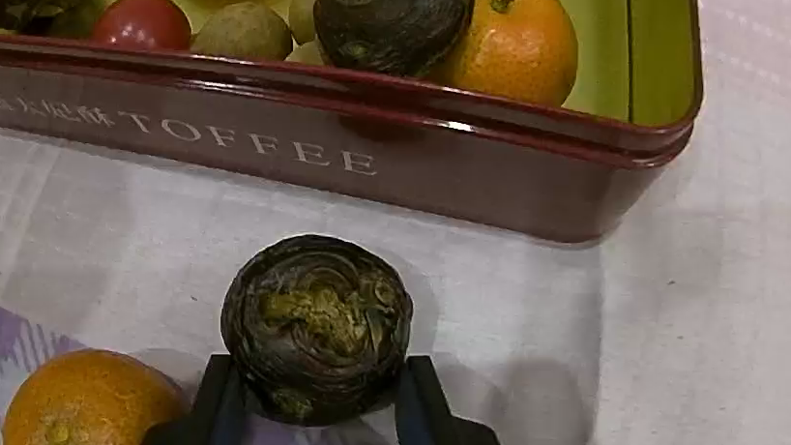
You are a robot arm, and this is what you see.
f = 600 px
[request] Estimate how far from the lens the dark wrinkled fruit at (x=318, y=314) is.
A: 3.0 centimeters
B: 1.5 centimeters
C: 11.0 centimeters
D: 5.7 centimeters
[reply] C: 11.0 centimeters
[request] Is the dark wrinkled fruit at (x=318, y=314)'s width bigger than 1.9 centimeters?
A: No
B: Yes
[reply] B: Yes
